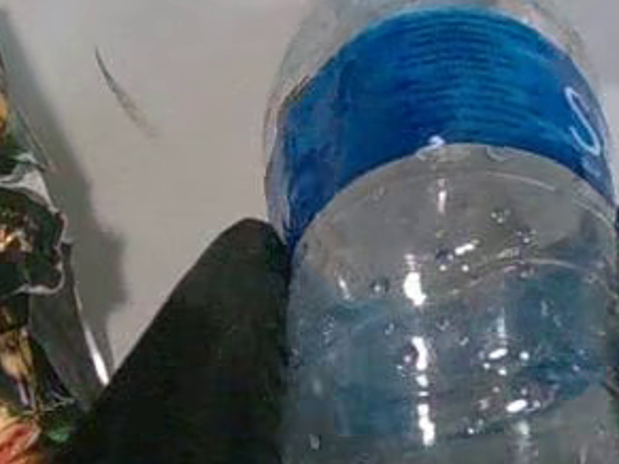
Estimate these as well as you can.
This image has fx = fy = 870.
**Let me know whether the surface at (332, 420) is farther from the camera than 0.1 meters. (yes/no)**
no

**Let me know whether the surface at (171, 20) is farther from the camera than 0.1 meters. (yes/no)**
yes

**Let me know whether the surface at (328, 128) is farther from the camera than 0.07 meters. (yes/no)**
yes

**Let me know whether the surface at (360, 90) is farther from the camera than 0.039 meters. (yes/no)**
yes

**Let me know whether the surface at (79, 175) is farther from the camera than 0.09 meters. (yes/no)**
yes

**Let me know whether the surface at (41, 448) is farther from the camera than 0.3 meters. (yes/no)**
no

